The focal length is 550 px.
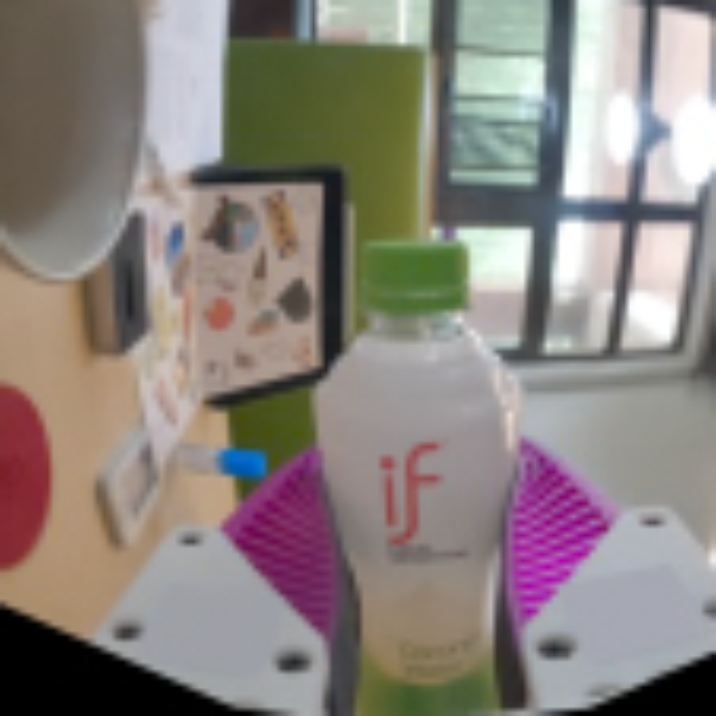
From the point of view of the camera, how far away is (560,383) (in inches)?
126.42

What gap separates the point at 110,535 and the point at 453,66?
2911 mm

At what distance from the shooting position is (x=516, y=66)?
2.596 meters

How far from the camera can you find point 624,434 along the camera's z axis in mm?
2625

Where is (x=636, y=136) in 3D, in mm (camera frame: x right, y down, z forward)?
(1200, -909, 2026)

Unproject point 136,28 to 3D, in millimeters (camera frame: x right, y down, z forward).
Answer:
(-80, -106, 153)

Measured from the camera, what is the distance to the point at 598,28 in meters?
2.439

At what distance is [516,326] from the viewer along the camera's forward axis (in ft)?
10.975

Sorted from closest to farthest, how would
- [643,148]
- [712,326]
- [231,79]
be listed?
[231,79]
[643,148]
[712,326]

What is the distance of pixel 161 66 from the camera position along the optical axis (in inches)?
14.69

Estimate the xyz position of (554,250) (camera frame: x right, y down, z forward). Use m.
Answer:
(1.160, -0.609, 3.094)

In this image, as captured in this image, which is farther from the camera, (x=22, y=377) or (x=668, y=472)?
(x=668, y=472)

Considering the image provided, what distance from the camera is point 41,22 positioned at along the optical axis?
13.0 cm

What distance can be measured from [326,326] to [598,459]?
2.214 metres

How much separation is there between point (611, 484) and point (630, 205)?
1.693m

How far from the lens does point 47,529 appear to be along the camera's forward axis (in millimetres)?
252

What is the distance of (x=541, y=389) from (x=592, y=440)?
63.2 cm

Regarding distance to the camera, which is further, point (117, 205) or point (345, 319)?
point (345, 319)

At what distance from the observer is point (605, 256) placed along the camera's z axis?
122.26 inches

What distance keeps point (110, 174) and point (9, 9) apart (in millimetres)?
68

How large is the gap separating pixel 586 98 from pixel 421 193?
2169 mm

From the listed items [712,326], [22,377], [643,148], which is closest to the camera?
[22,377]

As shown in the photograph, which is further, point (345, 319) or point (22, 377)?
point (345, 319)
